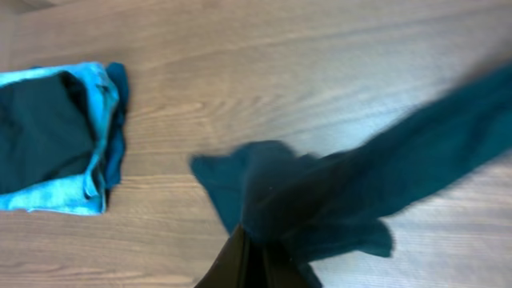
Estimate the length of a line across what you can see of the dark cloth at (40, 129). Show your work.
Physical size ≈ 15.0 cm
Endpoints: (32, 79), (49, 179)
Size in pixels = √((49 − 32)² + (179 − 79)²) = 101 px
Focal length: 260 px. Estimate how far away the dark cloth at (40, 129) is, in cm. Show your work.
Distance from the camera = focal length × physical size / size in pixels = 260 × 15.0 / 101 = 38.6 cm
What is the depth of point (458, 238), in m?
0.33
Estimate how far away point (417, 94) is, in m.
0.36
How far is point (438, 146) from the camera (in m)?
0.31
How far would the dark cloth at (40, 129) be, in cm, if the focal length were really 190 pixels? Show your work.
Distance from the camera = focal length × physical size / size in pixels = 190 × 15.0 / 101 = 28.2 cm
